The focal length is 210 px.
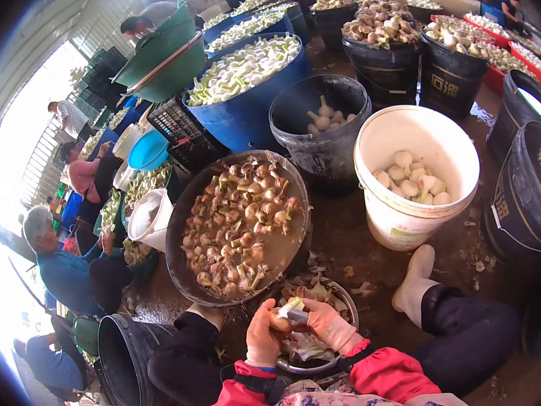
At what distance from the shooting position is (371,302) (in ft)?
1.896

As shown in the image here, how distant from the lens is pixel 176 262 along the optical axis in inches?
30.36

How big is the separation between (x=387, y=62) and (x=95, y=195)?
2691 mm

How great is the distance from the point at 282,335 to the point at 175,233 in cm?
66.5

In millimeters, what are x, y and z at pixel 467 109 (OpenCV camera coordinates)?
(998, -503, 631)

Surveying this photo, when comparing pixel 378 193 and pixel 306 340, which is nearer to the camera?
pixel 378 193

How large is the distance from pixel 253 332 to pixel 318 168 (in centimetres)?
49.0

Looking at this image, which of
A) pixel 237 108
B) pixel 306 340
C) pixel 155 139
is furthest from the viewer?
pixel 155 139

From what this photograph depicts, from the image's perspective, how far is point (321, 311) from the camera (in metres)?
0.358

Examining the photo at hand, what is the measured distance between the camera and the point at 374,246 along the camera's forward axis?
0.659m

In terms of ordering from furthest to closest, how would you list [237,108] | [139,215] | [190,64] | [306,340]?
1. [139,215]
2. [190,64]
3. [237,108]
4. [306,340]

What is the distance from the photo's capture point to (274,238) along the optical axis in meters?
0.677

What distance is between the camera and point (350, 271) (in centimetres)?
65.3

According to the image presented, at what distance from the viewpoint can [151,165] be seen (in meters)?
1.222

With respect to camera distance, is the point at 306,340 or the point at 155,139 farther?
the point at 155,139

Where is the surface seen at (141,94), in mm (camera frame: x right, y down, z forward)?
(-680, -557, 824)

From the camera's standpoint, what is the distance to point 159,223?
81.9cm

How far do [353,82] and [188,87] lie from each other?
32.25 inches

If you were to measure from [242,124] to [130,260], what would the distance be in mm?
1062

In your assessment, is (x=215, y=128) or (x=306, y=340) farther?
(x=215, y=128)

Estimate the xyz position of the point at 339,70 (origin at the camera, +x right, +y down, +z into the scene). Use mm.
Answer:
(448, -906, 1164)

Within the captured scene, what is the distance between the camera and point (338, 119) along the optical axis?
2.324 feet

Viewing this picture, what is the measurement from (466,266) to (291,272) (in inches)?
26.06
